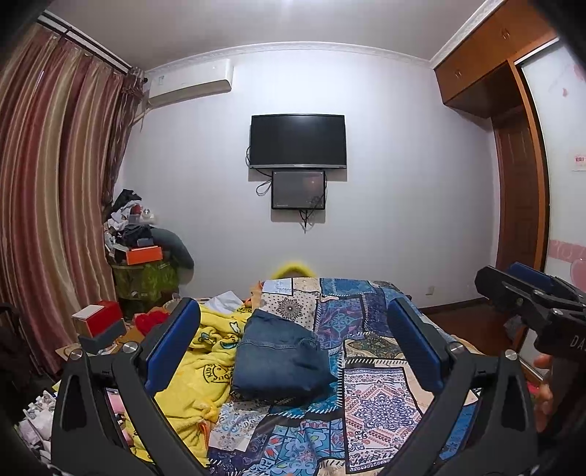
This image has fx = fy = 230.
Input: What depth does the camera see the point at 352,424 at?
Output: 0.31 m.
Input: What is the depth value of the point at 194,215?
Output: 1.72 m.
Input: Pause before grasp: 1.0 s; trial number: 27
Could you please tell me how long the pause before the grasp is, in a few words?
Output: 1.0 s
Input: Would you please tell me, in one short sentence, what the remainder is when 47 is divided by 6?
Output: The remainder is 5.
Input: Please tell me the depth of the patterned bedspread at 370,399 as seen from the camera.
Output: 0.38 m.
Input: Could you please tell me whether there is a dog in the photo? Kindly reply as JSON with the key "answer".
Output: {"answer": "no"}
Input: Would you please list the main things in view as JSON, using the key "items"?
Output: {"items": ["curtain", "air conditioner", "wall-mounted screens", "patterned bedspread", "folded dark blue garment", "yellow cloth", "pile of clothes", "wooden cabinet", "black gripper arms"]}
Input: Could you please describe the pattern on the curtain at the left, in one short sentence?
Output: The curtain has vertical stripes in reddish and beige tones.
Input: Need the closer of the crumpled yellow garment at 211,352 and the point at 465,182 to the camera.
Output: The crumpled yellow garment at 211,352.
